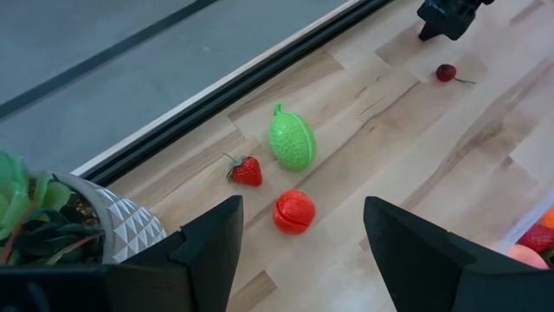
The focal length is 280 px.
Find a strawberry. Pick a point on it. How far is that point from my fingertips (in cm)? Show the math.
Where the fingertips would meet: pixel (305, 207), depth ≈ 11.0 cm
Strawberry: pixel (245, 170), depth ≈ 30.3 cm
Ahead = object depth - fingertip depth = 30.3 - 11.0 = 19.3 cm
Right of the fingertips ≈ -4.7 cm
Down from the fingertips ≈ -0.7 cm
Distance = √(ahead² + right² + down²) = √(19.3² + (-4.7)² + (-0.7)²) = 19.9 cm
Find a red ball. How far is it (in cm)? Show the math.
Location: (294, 212)
Edges: (277, 228), (308, 197)
Size in pixels = √((308 - 277)² + (228 - 197)²) = 44 px
Real size ≈ 4.5 cm
Depth = focal length × real size / size in pixels = 280 × 4.5 / 44 = 28.6 cm
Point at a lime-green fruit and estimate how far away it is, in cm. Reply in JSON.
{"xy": [291, 141], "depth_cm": 30.3}
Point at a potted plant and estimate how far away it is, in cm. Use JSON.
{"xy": [52, 216], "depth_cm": 16.1}
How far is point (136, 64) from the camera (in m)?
1.409
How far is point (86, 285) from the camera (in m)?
0.035
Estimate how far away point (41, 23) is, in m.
1.508
